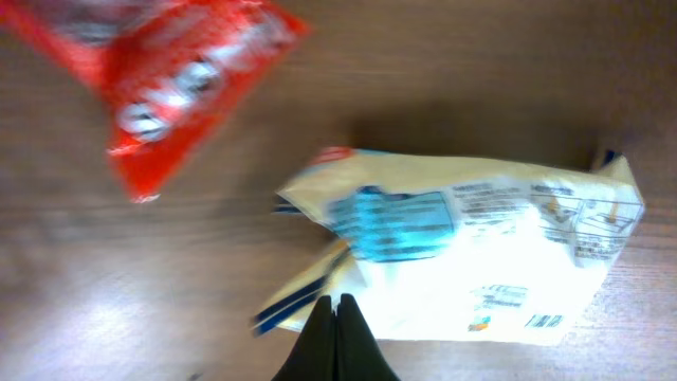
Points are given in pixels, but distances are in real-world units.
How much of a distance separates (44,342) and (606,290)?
0.41 m

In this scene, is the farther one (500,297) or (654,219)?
(654,219)

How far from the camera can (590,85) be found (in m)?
0.20

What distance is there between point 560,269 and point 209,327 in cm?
22.8

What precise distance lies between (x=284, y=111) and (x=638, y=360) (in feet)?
1.06

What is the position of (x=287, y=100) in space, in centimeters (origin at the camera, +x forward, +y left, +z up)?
(19.5, 2.9, 5.2)

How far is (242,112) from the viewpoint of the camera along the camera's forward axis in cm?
19.6

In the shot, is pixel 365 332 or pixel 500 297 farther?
pixel 500 297

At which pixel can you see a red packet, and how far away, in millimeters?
(169, 73), 154 millimeters

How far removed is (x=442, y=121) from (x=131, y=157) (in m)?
0.17

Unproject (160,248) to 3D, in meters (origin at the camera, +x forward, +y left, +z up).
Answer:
(0.224, 0.117, -0.037)

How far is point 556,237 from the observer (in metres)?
0.18

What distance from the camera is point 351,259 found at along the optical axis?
165 mm

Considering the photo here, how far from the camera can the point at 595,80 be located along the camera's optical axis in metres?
0.19

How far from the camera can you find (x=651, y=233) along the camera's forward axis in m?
0.23

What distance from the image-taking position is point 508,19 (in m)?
0.18

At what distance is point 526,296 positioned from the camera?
0.19 meters

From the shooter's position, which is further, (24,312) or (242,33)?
(24,312)
